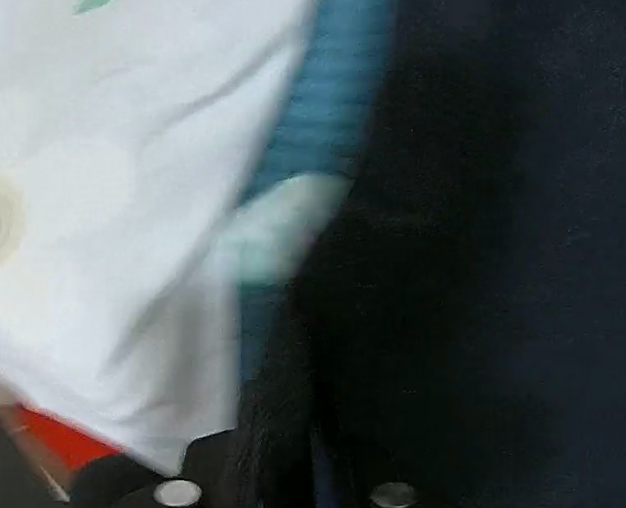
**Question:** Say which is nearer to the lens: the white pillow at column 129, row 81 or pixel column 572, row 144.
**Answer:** pixel column 572, row 144

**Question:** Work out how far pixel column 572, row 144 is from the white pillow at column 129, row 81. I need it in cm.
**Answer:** 28.1 cm

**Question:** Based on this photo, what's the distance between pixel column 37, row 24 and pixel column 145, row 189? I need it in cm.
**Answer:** 20.3 cm

